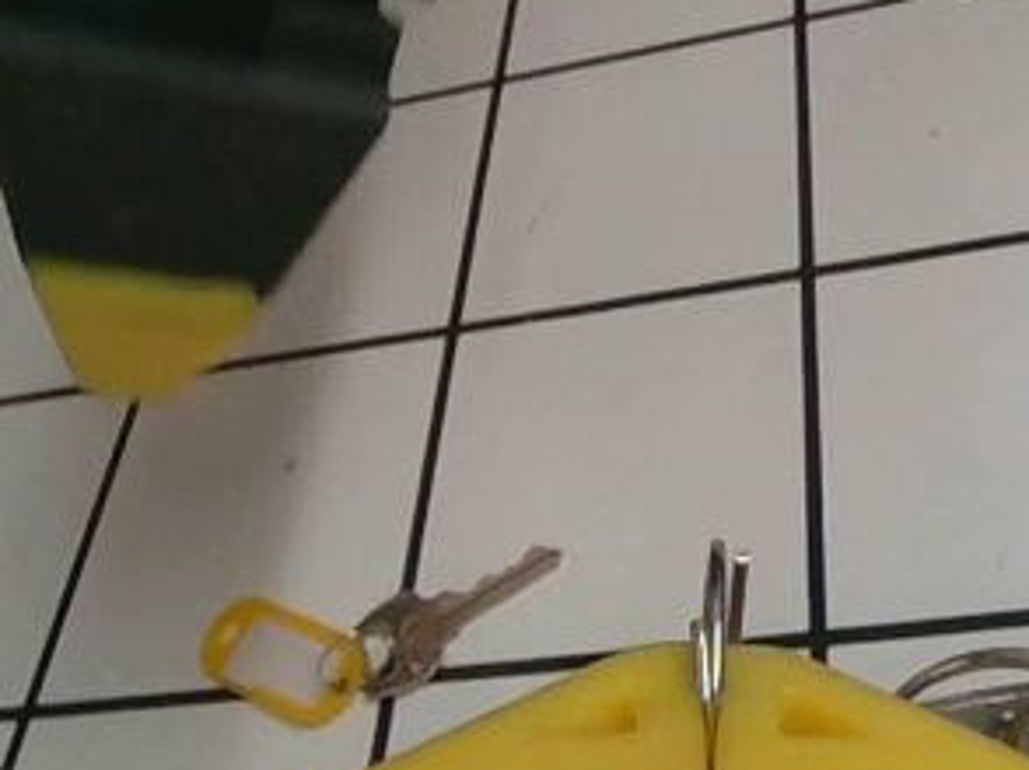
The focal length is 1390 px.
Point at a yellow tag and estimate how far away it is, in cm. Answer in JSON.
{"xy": [344, 670], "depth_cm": 32.0}
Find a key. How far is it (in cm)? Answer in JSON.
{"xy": [414, 624], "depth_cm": 32.2}
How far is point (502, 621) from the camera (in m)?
0.32
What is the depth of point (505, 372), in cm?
36.7
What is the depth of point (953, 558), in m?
0.29
